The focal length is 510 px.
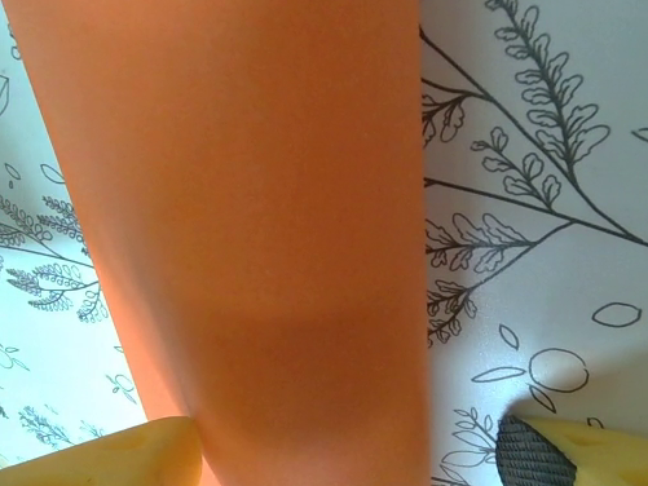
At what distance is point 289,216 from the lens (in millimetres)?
78

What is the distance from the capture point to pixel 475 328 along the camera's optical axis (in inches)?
3.25

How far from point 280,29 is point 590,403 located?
0.244ft

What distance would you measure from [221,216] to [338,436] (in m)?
0.046

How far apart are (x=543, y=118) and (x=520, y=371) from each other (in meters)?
0.042

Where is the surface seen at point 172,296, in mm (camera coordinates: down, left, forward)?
(10, 28, 95)

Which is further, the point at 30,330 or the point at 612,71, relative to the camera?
the point at 30,330

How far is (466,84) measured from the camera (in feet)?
0.219

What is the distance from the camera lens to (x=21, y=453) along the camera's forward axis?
0.189 meters

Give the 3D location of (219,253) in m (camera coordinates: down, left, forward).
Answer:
(0.002, 0.017, 0.084)

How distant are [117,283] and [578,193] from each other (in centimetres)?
9.4

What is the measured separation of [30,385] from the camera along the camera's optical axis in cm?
16.1

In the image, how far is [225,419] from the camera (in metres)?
0.098

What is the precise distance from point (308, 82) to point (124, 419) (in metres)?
0.118

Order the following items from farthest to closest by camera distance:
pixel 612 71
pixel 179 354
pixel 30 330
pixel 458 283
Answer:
pixel 30 330 > pixel 179 354 > pixel 458 283 > pixel 612 71

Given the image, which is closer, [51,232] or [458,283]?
[458,283]

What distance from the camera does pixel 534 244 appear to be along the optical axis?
0.236ft

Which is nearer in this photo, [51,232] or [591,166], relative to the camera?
[591,166]

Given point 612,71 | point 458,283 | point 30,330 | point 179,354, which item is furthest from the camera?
point 30,330

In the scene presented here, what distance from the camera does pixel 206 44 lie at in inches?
2.82

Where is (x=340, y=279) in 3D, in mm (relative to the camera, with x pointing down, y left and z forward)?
(6, -3, 81)

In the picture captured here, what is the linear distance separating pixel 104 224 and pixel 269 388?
48 millimetres

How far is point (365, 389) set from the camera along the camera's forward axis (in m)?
0.091
